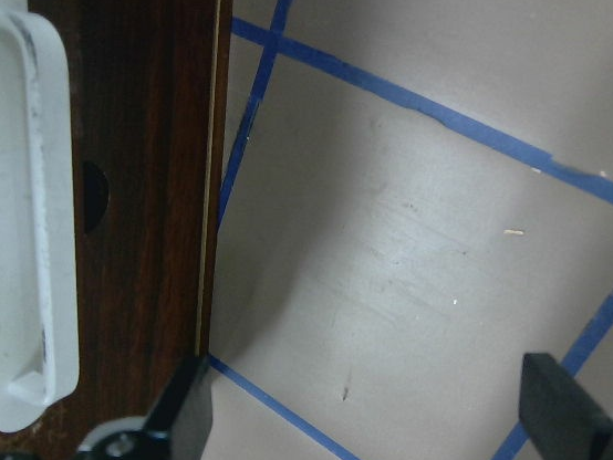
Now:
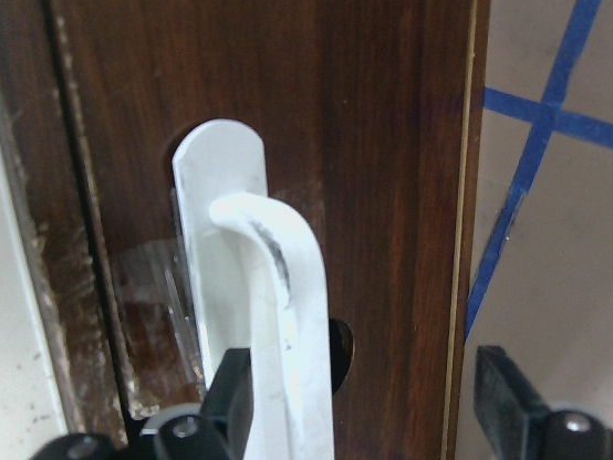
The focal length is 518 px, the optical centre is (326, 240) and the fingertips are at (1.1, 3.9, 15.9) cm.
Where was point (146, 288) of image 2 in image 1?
out of view
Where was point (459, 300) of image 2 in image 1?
[212, 189]
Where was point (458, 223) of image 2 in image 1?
[210, 122]
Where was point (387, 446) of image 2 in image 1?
[142, 300]
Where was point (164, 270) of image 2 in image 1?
out of view
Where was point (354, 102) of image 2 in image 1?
out of view
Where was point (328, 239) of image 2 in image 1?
[85, 89]
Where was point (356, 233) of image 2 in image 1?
[113, 95]
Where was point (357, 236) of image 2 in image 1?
[114, 97]
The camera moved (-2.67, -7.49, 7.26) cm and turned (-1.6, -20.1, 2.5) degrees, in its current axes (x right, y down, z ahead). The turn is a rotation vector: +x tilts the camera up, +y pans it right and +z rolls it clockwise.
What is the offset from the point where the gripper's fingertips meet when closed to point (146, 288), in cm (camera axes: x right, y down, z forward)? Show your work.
Match in image 1: out of view, so can't triangulate
Depth ~ 14.0 cm
Right of the camera = (x - centre x) * depth / focal length = (146 - 326) * 14.0 / 518 = -4.9 cm
Down from the camera = (y - centre y) * depth / focal length = (288 - 240) * 14.0 / 518 = 1.3 cm
From the fingertips = (right, down, depth) - fingertips = (-4.9, 1.3, 14.0) - (1.1, 3.9, 15.9) = (-6.0, -2.6, -1.9) cm
Between the fingers? no
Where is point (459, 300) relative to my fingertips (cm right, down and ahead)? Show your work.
Match in image 1: (212, 189)
Lens distortion: small
Without the rotation = (212, 189) rotated by (1.6, 20.1, -2.5) degrees = (393, 176)
Shift in y = 176 - 300 = -124 px
Pixels from centre = 176 - 240 = -64 px
Depth = (focal length * move down - pixels from centre * move ahead) / shift = (518 * (-7.49) - (-64) * 7.26) / (-124) = (-3879.82 - (-464.64)) / (-124) = -3415.18 / (-124) = 27.5 cm
Right of the camera = (x - centre x) * depth / focal length = (459 - 326) * 27.5 / 518 = 7.1 cm
Down from the camera = (y - centre y) * depth / focal length = (300 - 240) * 27.5 / 518 = 3.2 cm
From the fingertips = (right, down, depth) - fingertips = (7.1, 3.2, 27.5) - (1.1, 3.9, 15.9) = (6.0, -0.7, 11.6) cm
Between the fingers? no
